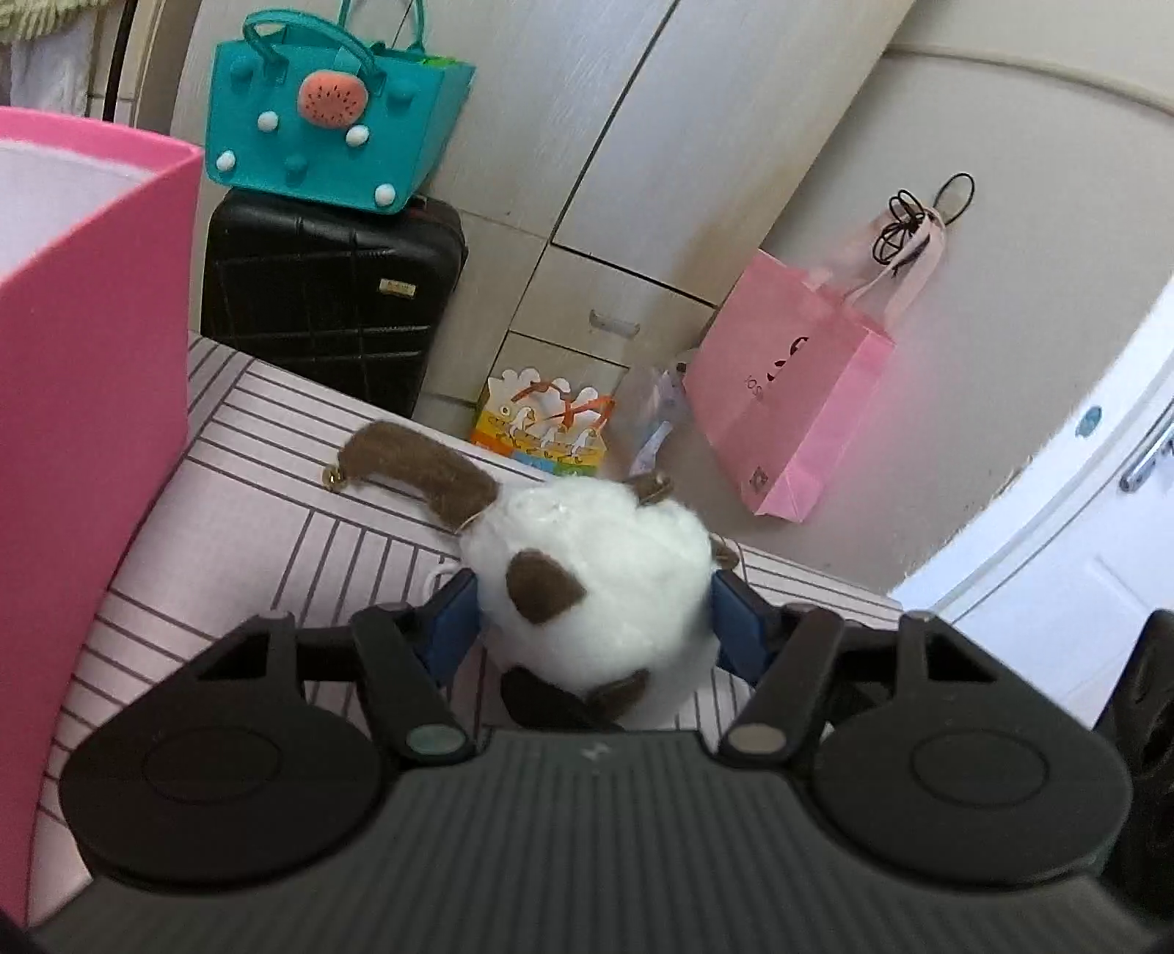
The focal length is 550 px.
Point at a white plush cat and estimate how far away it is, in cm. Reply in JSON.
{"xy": [595, 566], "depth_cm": 13.4}
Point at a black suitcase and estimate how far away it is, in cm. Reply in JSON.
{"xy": [323, 294], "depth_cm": 62.2}
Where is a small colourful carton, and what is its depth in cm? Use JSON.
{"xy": [544, 426], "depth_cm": 98.1}
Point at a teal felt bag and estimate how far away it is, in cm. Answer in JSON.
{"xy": [323, 111], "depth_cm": 46.7}
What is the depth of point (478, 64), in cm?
63.7
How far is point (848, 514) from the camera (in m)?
0.591
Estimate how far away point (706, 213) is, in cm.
86.2
